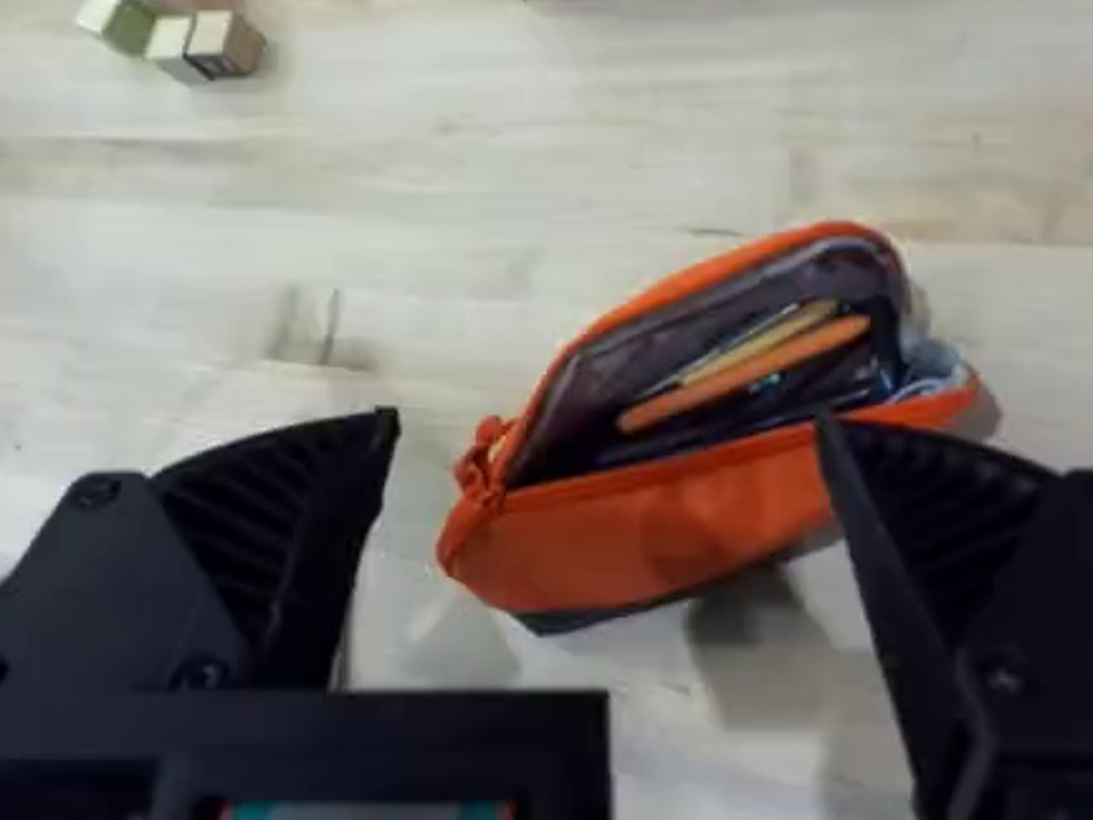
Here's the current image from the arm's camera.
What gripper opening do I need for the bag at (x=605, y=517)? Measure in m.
0.113 m

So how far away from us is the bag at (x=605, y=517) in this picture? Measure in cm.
35.5 cm

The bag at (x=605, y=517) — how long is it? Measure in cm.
21.9 cm

